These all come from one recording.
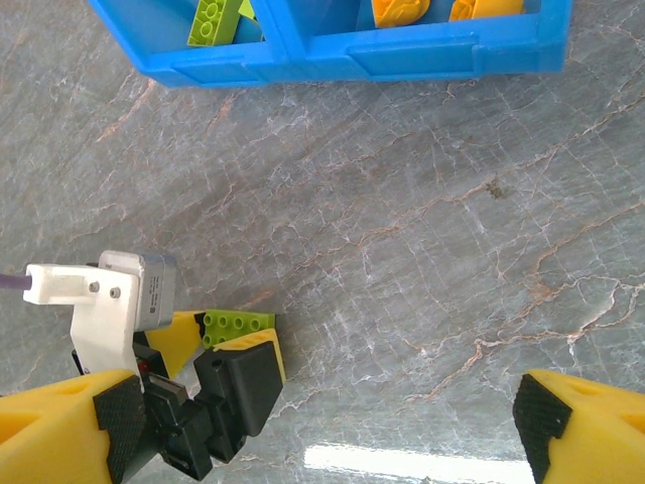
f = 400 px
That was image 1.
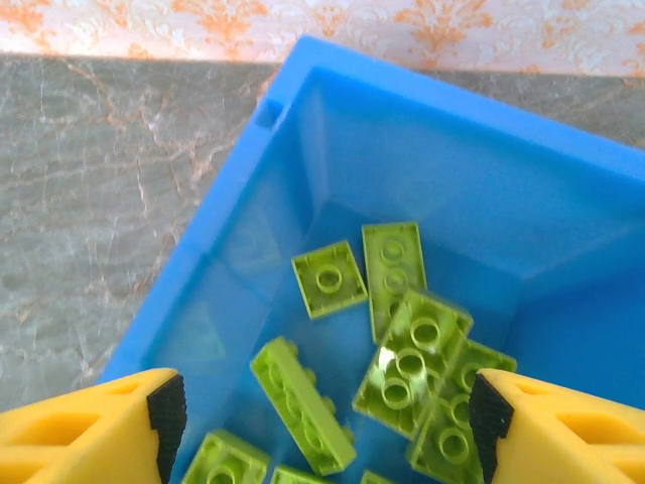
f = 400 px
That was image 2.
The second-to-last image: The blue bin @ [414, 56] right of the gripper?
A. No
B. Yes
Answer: B
